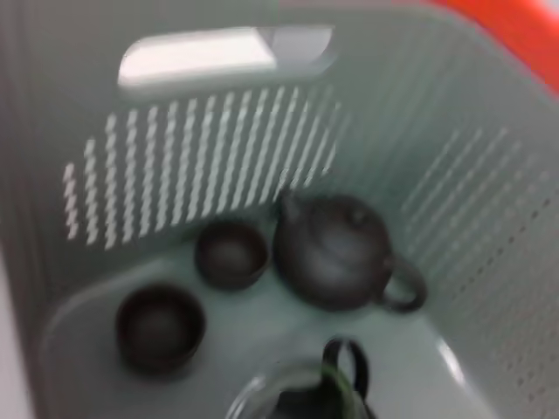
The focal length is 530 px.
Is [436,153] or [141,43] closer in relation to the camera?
[141,43]

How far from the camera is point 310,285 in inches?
12.90

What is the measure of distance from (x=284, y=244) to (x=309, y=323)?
0.175ft

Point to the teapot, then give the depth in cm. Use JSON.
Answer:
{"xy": [336, 253], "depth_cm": 32.3}

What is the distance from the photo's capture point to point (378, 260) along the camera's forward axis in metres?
0.332

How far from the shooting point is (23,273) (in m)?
0.253

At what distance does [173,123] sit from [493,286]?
20.6cm

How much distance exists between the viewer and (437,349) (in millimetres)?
354

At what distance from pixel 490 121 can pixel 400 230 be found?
106 millimetres

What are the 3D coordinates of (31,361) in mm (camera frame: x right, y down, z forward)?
(-131, 78, 277)

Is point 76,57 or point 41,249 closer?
point 76,57

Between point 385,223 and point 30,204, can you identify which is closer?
point 30,204

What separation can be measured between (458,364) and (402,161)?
0.138 metres

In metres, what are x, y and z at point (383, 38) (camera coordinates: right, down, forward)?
(0.052, -0.091, 0.282)

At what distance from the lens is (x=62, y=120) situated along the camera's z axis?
0.226 meters

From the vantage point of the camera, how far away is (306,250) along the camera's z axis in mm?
326

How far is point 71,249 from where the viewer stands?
0.288 metres

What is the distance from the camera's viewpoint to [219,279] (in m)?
0.323
